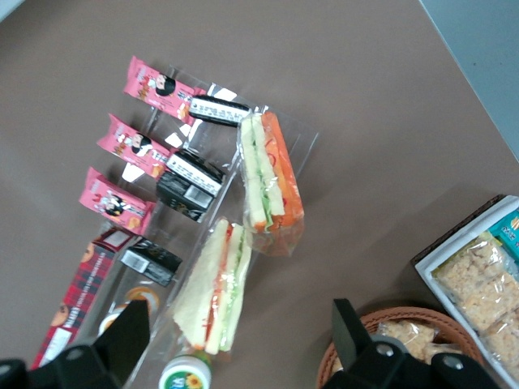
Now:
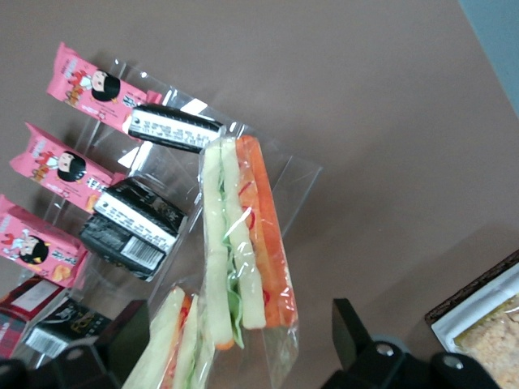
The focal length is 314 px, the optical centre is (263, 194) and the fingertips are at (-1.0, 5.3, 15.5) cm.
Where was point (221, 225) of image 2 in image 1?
[255, 164]
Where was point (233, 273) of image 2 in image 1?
[264, 188]
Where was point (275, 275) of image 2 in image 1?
[289, 190]
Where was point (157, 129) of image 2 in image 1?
[208, 110]
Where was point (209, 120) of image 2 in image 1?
[242, 104]
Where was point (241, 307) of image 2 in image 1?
[270, 205]
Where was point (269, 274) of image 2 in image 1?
[286, 189]
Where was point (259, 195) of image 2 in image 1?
[277, 145]
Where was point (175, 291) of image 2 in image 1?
[222, 220]
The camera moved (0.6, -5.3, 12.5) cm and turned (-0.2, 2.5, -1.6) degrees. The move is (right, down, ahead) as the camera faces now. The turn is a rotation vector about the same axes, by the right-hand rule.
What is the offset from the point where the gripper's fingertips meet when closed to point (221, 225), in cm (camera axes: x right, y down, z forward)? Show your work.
In image 1: (255, 164)
Lens distortion: small
Corrected for the turn = (255, 164) rotated by (0.2, -2.5, 1.6) degrees = (242, 162)
Disparity in y = 162 - 225 = -63 px
Pixels from centre = 162 - 194 = -32 px
Depth = (focal length × move down - pixels from centre × move ahead) / disparity = (314 × (-5.3) - (-32) × 12.5) / (-63) = (-1664.2 - (-400)) / (-63) = -1264.2 / (-63) = 20.1 cm
Right of the camera = (x - centre x) × depth / focal length = (221 - 263) × 20.1 / 314 = -2.7 cm
Down from the camera = (y - centre y) × depth / focal length = (225 - 194) × 20.1 / 314 = 2.0 cm
From the fingertips = (right, down, depth) - fingertips = (-2.7, 2.0, 20.1) - (-1.0, 5.3, 15.5) = (-1.7, -3.3, 4.6) cm
Between the fingers? no
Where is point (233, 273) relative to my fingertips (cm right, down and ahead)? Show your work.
In image 1: (264, 188)
Lens distortion: small
Corrected for the turn = (264, 188) rotated by (0.2, -2.5, 1.6) degrees = (250, 187)
Disparity in y = 187 - 273 = -86 px
Pixels from centre = 187 - 194 = -7 px
Depth = (focal length × move down - pixels from centre × move ahead) / disparity = (314 × (-5.3) - (-7) × 12.5) / (-86) = (-1664.2 - (-87.5)) / (-86) = -1576.7 / (-86) = 18.3 cm
Right of the camera = (x - centre x) × depth / focal length = (233 - 263) × 18.3 / 314 = -1.7 cm
Down from the camera = (y - centre y) × depth / focal length = (273 - 194) × 18.3 / 314 = 4.6 cm
From the fingertips = (right, down, depth) - fingertips = (-1.7, 4.6, 18.3) - (-1.0, 5.3, 15.5) = (-0.7, -0.7, 2.8) cm
Between the fingers? no
